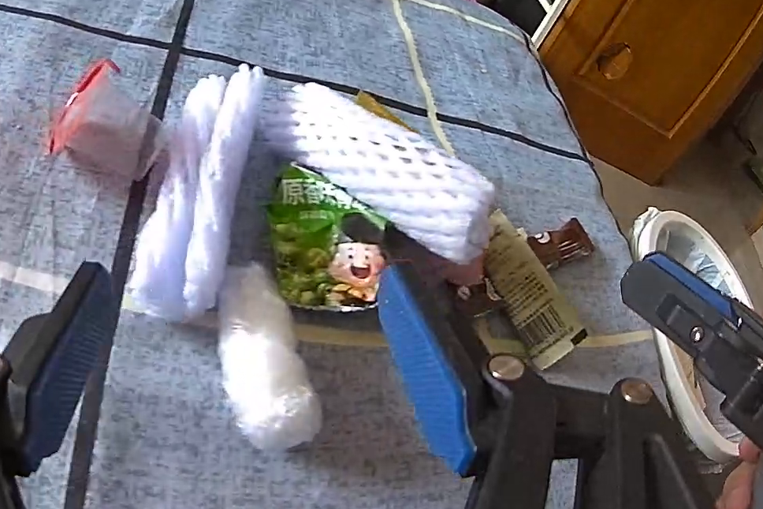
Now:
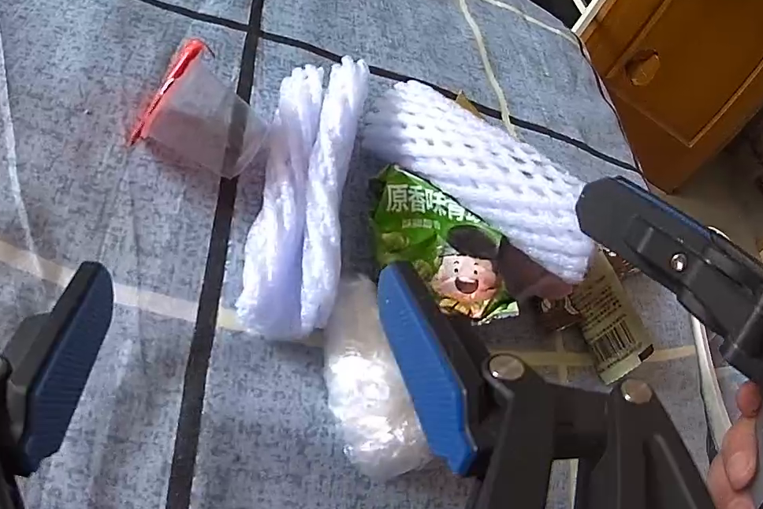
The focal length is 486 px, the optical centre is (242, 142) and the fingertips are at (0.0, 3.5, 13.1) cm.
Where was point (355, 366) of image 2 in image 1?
[242, 344]
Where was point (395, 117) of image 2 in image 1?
[290, 117]
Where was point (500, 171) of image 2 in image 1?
[379, 158]
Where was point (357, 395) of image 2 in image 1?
[245, 371]
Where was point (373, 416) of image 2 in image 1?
[260, 390]
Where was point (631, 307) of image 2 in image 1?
[564, 293]
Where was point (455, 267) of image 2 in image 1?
[349, 254]
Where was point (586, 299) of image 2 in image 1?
[509, 285]
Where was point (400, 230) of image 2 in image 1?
[296, 220]
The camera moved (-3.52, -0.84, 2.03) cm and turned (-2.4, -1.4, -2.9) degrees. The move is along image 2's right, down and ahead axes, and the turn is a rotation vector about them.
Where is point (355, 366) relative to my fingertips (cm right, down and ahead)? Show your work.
Same point in image 1: (242, 344)
Lens distortion: too large to triangulate
Depth by eye: about 13.7 cm
Right of the camera: about 3.5 cm
Down from the camera: about 7.0 cm
From the fingertips = (right, down, depth) - fingertips = (3.5, 7.0, 13.7) - (0.0, 3.5, 13.1) = (3.5, 3.5, 0.6) cm
Is that point where the fingertips would close? no
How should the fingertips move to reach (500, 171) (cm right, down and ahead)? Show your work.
Same point in image 1: (379, 158)
Lens distortion: too large to triangulate
Depth by eye: about 15.0 cm
Right of the camera: about 8.8 cm
Down from the camera: about 1.0 cm
From the fingertips = (right, down, depth) - fingertips = (8.8, 1.0, 15.0) - (0.0, 3.5, 13.1) = (8.8, -2.5, 1.9) cm
Is that point where the fingertips would close? no
